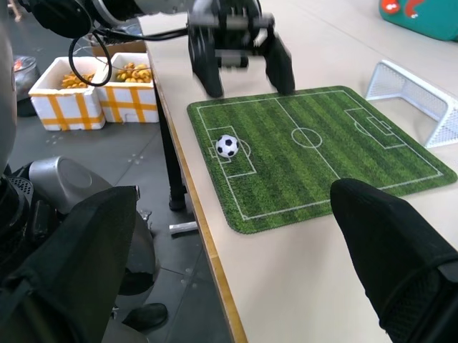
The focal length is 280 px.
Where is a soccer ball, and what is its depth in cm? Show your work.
Position in the image: (226, 146)
Endpoints: (216, 142), (238, 150)
Size in pixels = sqrt((238 - 216)**2 + (150 - 142)**2) = 23 px
True size ~ 2.2 cm
Distance from the camera = focal length * true size / size in pixels = 280 * 2.2 / 23 = 26.8 cm
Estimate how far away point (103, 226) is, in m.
0.074
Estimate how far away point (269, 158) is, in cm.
27.8
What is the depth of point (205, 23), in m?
0.234
